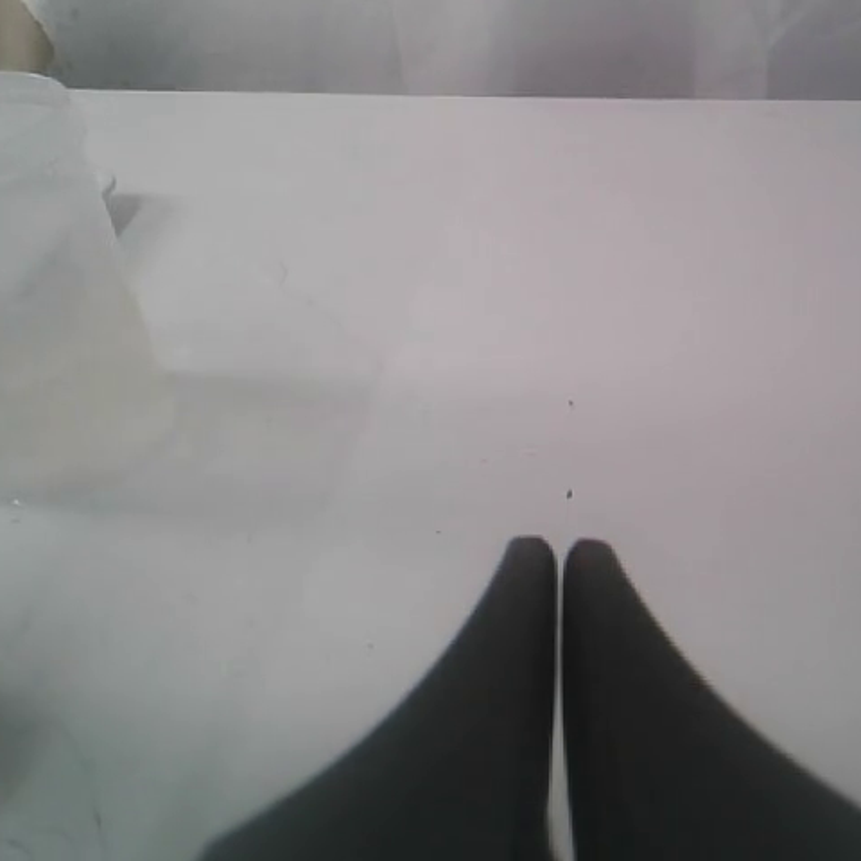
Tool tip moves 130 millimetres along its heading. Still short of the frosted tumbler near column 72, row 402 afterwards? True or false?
true
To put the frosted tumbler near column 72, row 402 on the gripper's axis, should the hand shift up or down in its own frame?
down
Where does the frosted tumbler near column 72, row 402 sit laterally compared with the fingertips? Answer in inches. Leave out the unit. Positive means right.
-6.7
